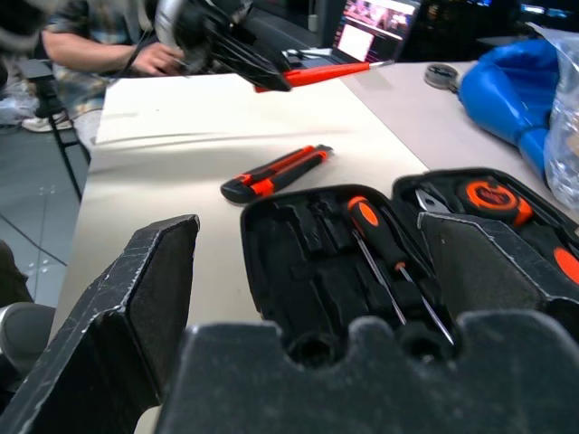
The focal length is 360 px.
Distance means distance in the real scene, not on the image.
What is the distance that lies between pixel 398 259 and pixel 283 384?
25.8 centimetres

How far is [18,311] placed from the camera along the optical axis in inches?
14.98

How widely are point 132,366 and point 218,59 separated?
30.8 centimetres

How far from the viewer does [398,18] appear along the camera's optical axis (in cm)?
80.7

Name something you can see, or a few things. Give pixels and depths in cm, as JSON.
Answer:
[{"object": "person", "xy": [100, 46], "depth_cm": 88.9}]

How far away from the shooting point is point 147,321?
6.3cm

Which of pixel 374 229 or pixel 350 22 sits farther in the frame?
pixel 350 22

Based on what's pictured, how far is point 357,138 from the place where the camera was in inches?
18.78

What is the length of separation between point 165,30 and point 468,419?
1.123ft

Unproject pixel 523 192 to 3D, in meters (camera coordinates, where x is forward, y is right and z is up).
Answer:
(0.354, 0.240, 0.022)

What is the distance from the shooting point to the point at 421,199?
0.349 meters

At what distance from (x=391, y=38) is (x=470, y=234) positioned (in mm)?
889

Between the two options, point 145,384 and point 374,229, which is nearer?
point 145,384

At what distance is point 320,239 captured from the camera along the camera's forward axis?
30.9 centimetres

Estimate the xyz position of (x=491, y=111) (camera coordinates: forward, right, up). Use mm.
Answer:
(464, 272, 134)

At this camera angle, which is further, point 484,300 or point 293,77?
point 293,77

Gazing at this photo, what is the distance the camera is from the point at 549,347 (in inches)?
1.91

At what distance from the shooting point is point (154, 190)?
375 mm
